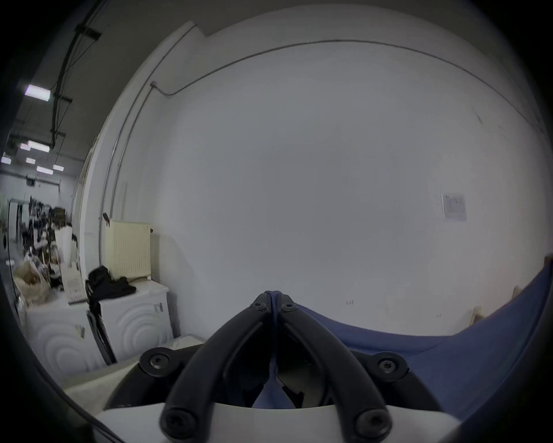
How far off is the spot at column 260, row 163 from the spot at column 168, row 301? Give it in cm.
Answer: 138.8 centimetres
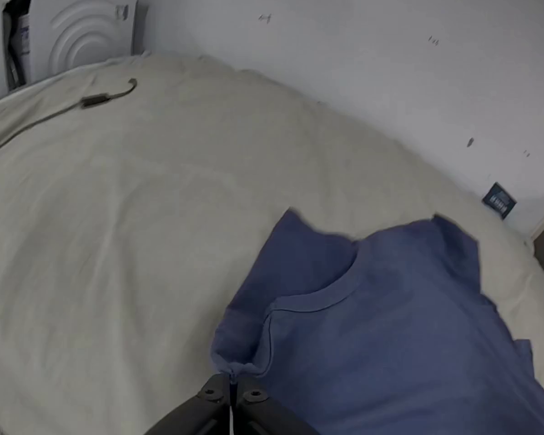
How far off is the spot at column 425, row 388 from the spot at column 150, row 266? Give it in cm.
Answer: 31.6 centimetres
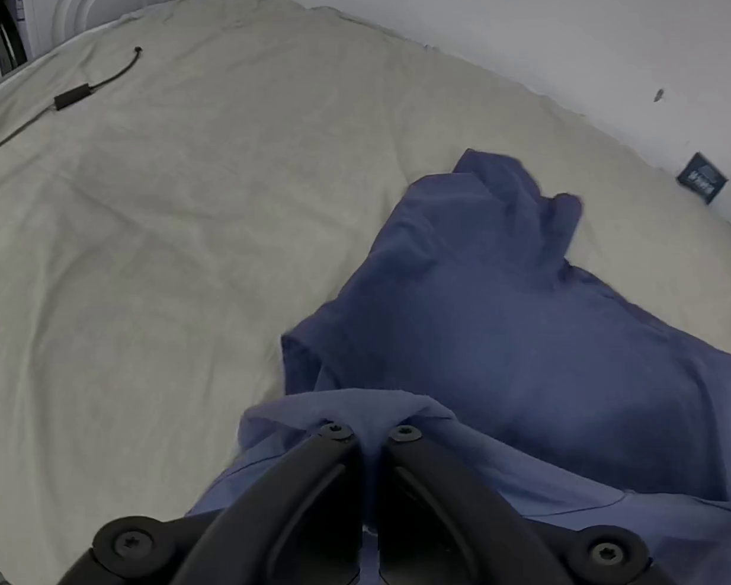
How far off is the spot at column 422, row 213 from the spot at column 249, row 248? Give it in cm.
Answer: 14.7 centimetres
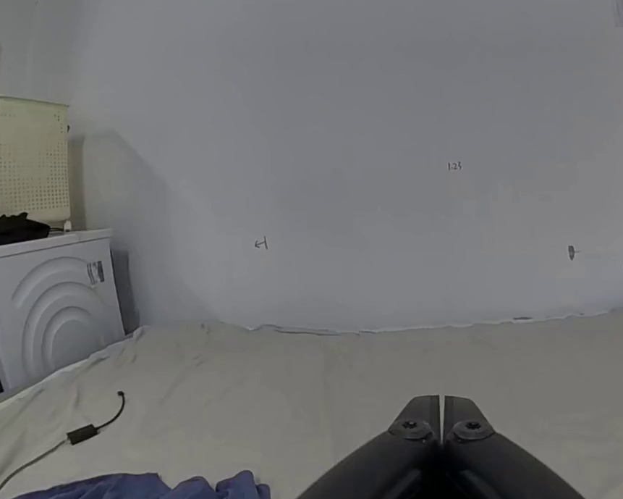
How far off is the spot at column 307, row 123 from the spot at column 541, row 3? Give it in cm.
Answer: 83.1 centimetres
